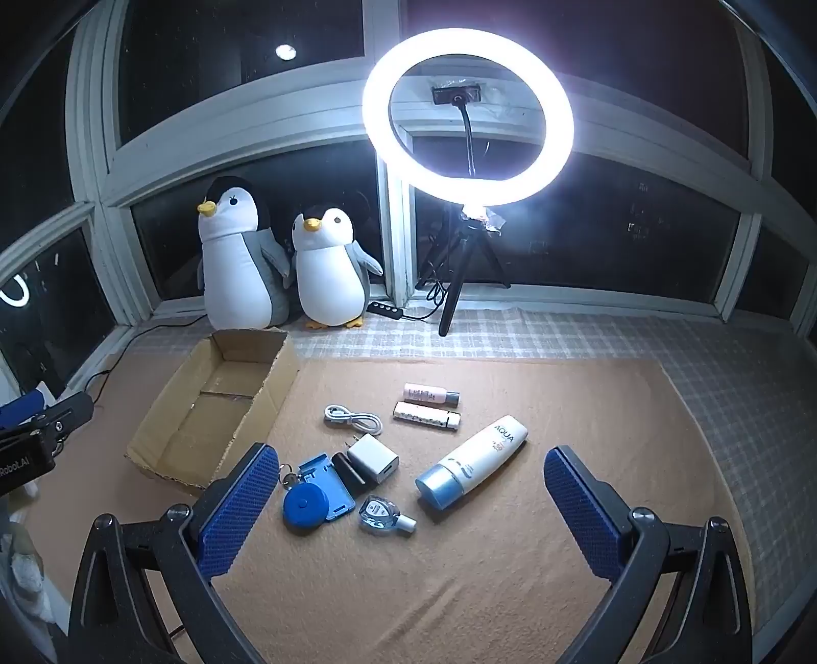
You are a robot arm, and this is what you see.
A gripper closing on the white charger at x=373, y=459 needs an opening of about 52 mm.
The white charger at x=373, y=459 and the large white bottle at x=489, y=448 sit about 124 mm from each other.
